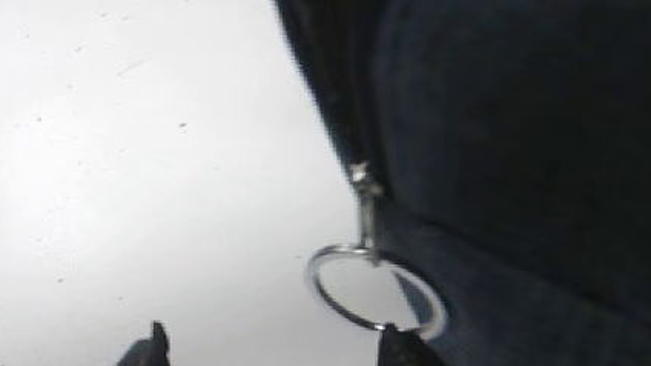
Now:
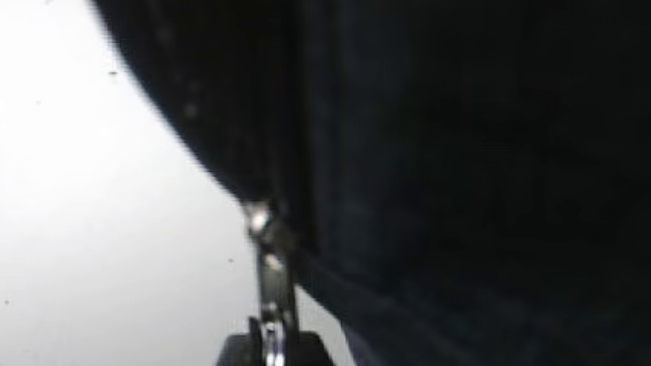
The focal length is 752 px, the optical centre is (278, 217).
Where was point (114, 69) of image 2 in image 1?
[184, 121]
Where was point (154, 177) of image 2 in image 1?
[226, 200]
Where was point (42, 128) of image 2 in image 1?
[129, 169]
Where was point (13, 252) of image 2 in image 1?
[118, 263]
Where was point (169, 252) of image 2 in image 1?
[246, 254]
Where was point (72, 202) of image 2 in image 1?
[162, 222]
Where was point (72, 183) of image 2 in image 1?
[160, 208]
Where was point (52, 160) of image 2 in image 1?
[141, 192]
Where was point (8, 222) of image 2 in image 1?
[111, 240]
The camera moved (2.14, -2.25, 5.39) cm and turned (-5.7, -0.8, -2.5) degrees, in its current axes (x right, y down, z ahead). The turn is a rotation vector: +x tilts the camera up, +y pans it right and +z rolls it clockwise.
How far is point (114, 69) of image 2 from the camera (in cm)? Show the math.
In image 1: (184, 121)
Lens distortion: small
Without the rotation = (184, 121) rotated by (5.7, 0.8, 2.5) degrees = (199, 40)
Shift in x = 199 − 114 = 85 px
Pixels from centre = 199 − 278 = -79 px
Depth = (focal length × move right − pixels from centre × move ahead) ÷ shift = (752 × 2.14 − (-79) × 5.39) ÷ 85 = (1609.28 − (-425.81)) ÷ 85 = 2035.09 ÷ 85 = 23.9 cm
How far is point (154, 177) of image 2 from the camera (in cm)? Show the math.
In image 1: (226, 200)
Lens distortion: small
Without the rotation = (226, 200) rotated by (5.7, 0.8, 2.5) degrees = (239, 123)
Shift in x = 239 − 154 = 85 px
Pixels from centre = 239 − 278 = -39 px
Depth = (focal length × move right − pixels from centre × move ahead) ÷ shift = (752 × 2.14 − (-39) × 5.39) ÷ 85 = (1609.28 − (-210.21)) ÷ 85 = 1819.49 ÷ 85 = 21.4 cm
